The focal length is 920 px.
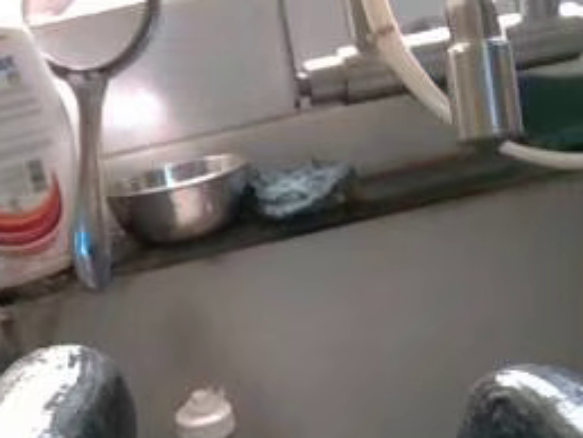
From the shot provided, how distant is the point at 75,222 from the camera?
0.50m

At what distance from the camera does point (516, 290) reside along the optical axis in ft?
1.80

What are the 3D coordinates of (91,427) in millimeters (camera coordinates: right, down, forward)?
(-18, 19, 81)

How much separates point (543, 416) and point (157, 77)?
1.583 ft

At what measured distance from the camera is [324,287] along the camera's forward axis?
53.1 centimetres

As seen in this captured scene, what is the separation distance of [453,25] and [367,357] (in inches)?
10.18

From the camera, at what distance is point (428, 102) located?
504 mm

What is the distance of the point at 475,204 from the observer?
1.746 feet

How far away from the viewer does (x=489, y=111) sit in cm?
32.5

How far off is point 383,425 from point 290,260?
0.12 m

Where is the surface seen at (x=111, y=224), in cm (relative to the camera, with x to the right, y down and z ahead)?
(-10.3, 0.4, 51.9)

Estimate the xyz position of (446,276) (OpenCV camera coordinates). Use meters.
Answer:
(0.090, 0.035, 0.541)

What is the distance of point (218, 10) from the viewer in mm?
546

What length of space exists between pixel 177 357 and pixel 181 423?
7.3 centimetres

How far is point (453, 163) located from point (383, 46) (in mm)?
80

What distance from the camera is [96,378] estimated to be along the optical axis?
0.09m

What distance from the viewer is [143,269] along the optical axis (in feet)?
1.66

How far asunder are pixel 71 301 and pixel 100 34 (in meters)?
0.15
